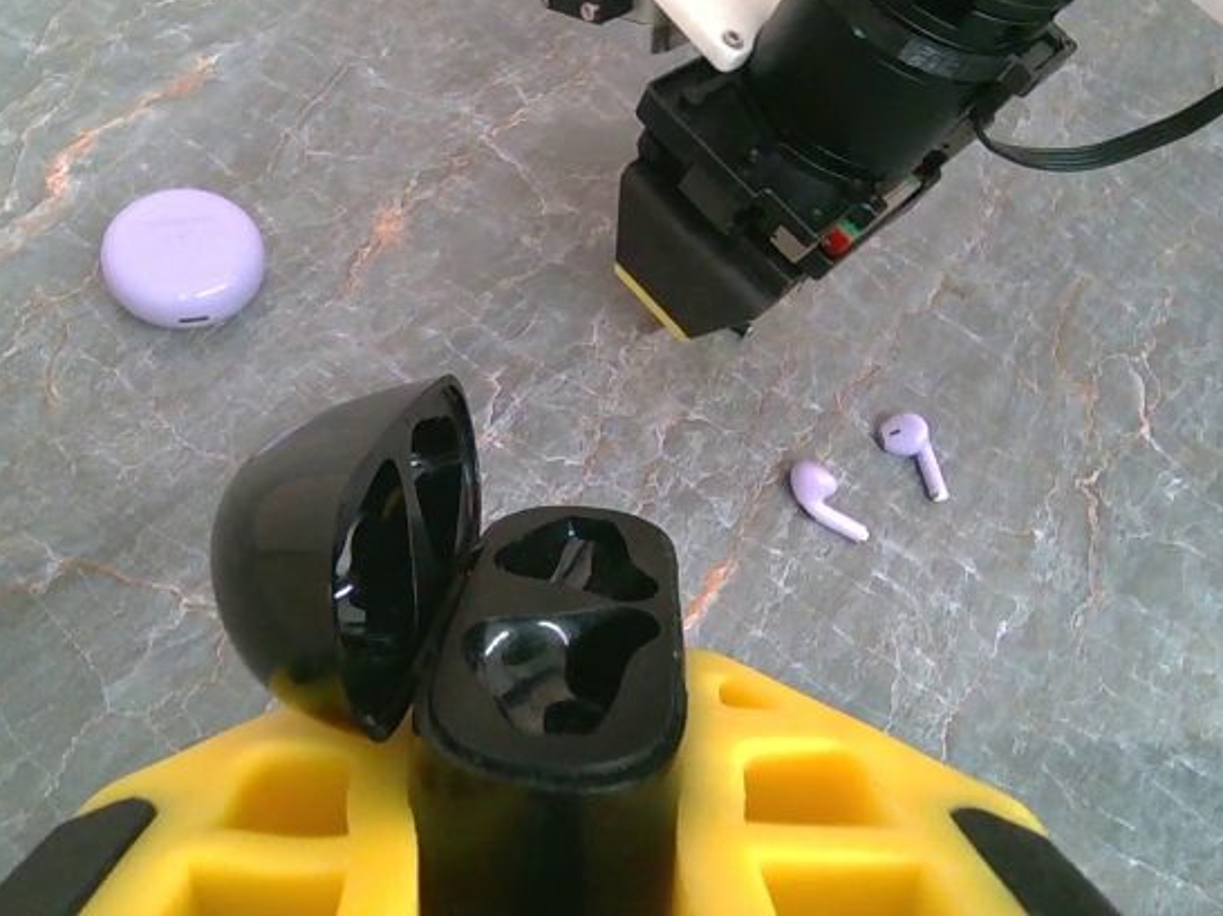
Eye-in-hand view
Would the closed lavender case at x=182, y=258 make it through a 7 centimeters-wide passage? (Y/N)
Y
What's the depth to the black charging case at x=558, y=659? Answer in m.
0.077 meters
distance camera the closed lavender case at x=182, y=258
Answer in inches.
10.7 inches
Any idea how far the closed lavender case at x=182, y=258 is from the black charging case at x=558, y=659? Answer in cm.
23.3 centimeters
